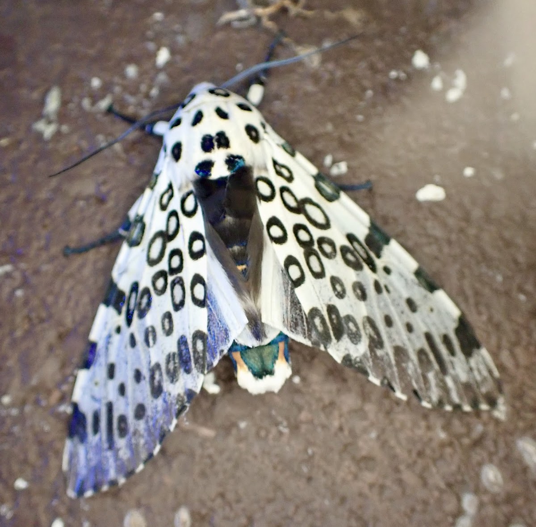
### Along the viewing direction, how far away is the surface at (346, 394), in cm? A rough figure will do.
8 centimeters.

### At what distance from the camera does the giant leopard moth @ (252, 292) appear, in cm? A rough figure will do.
8 centimeters.

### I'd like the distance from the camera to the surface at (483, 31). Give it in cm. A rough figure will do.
9 centimeters.

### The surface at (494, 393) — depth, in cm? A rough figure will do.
8 centimeters.

